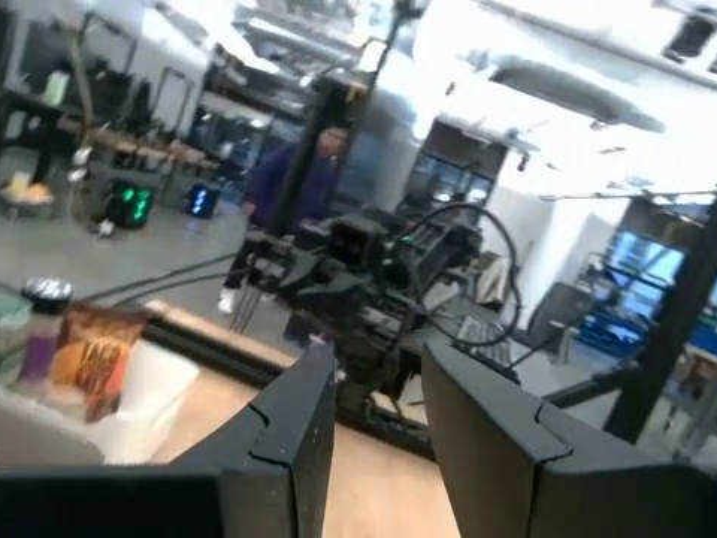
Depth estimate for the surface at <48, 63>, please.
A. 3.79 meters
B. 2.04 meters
A
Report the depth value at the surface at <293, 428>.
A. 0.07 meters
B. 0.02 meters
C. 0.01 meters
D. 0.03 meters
A
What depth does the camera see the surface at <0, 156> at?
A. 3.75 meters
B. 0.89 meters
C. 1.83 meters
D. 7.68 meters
A
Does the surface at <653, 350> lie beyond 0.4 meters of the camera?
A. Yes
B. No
A
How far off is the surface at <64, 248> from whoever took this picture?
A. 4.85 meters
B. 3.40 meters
B
